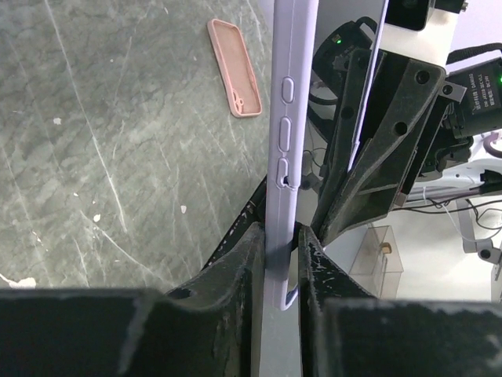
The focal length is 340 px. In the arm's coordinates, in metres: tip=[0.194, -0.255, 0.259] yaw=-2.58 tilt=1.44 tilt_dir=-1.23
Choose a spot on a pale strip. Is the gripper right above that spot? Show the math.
Pale strip: at (368, 78)
Going straight down, the gripper lands at: (28, 276)
Error right in the image ~ 0.037 m
Error up in the image ~ 0.101 m
Image right, in the arm's axes = (cos(yaw), sin(yaw)) = (cos(-2.58), sin(-2.58)) = (-0.846, -0.533)
Image up, in the arm's axes = (-sin(yaw), cos(yaw)) = (0.533, -0.846)
Move = error right * image right + error up * image up = 0.037 * (-0.846, -0.533) + 0.101 * (0.533, -0.846) = (0.023, -0.105) m
Target = tip + move = (0.194, -0.255) + (0.023, -0.105) = (0.217, -0.360) m
Length of the move = sqrt(0.023**2 + (-0.105)**2) = 0.107 m
Lined up (within 0.02 m)? 0.107 >= 0.02, so no
